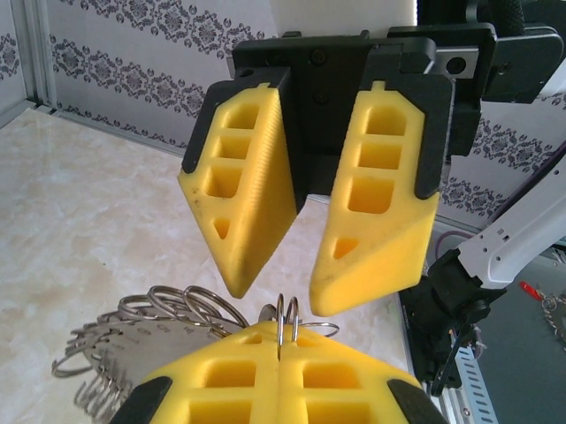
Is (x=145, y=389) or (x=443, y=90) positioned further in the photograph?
(x=443, y=90)

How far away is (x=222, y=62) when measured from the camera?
2.077ft

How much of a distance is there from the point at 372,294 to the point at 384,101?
54 millimetres

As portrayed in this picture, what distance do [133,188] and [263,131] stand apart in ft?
1.702

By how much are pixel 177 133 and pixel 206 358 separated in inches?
28.48

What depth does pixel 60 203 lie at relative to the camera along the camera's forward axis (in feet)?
1.648

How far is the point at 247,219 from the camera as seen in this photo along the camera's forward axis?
0.324 ft

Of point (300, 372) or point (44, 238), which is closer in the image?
point (300, 372)

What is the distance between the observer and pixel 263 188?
0.354 ft

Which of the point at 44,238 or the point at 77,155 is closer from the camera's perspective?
the point at 44,238

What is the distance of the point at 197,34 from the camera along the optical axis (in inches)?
23.81

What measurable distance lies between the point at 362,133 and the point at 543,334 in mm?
754

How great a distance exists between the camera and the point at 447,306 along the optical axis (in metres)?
0.478

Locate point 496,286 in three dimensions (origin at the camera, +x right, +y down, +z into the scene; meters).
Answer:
(0.281, 0.092, 0.441)

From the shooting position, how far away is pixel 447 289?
0.478 m

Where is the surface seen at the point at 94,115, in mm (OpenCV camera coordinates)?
(-385, -210, 726)

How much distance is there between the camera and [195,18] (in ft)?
1.932
